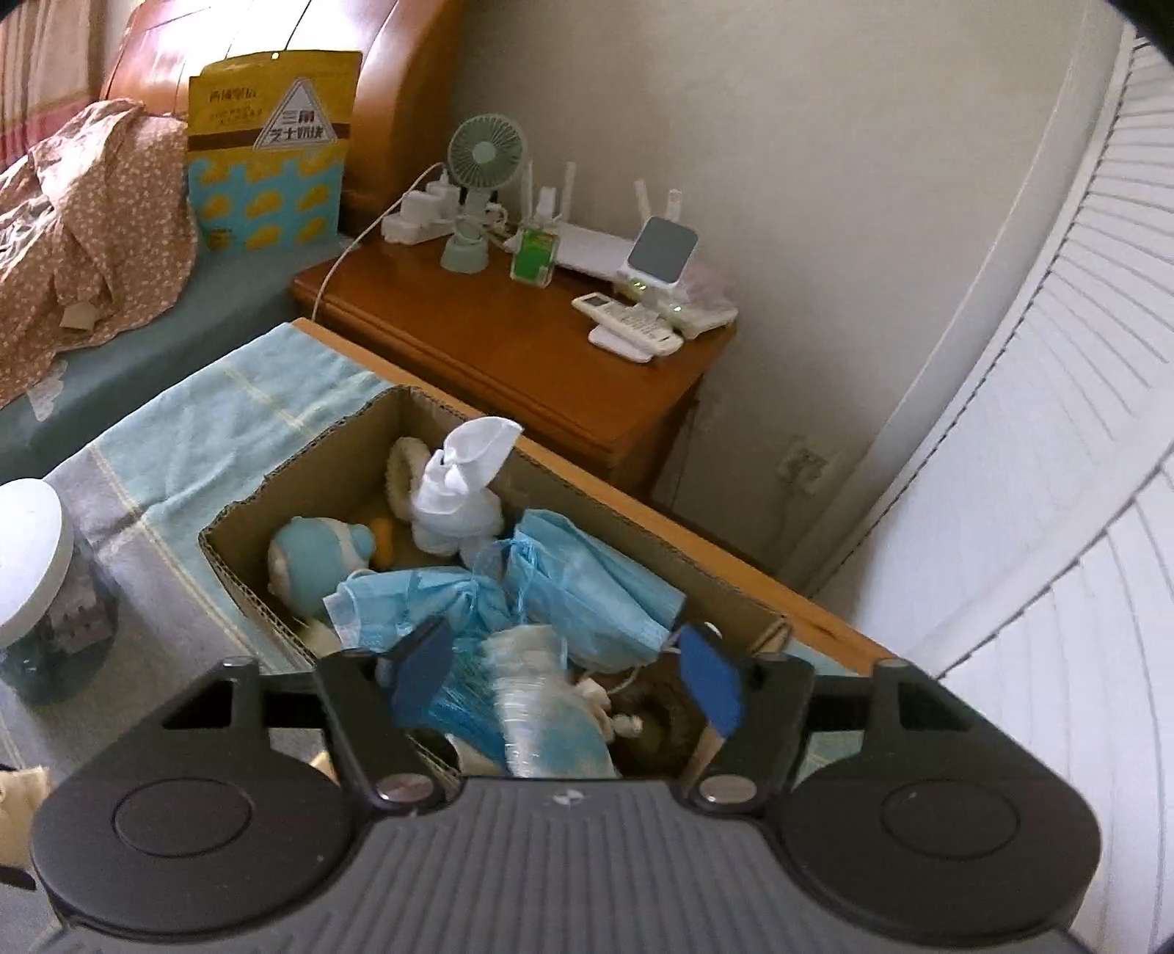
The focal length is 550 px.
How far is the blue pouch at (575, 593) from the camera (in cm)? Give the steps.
Physical span ~ 8.0 cm
Endpoints: (507, 550), (661, 647)
Span in the image = sqrt((661 - 507)**2 + (647 - 550)**2) = 182 px
Distance = focal length * physical span / span in the image = 550 * 8.0 / 182 = 24.2 cm
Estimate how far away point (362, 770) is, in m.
0.058
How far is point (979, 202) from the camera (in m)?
0.475
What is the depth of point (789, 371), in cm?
77.1
